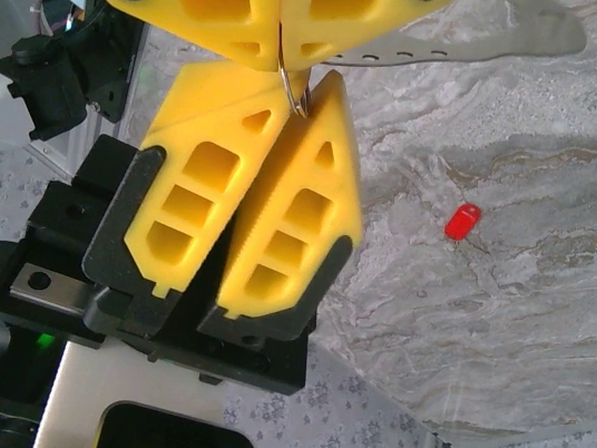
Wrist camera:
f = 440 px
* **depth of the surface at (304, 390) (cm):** 75.5
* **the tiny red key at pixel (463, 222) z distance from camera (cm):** 44.5
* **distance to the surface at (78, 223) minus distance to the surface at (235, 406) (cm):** -55.5
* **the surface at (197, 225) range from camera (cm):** 10.4
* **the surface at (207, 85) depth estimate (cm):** 9.9
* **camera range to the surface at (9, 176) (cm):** 69.6
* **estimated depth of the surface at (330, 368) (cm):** 79.7
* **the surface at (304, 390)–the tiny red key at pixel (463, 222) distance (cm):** 45.0
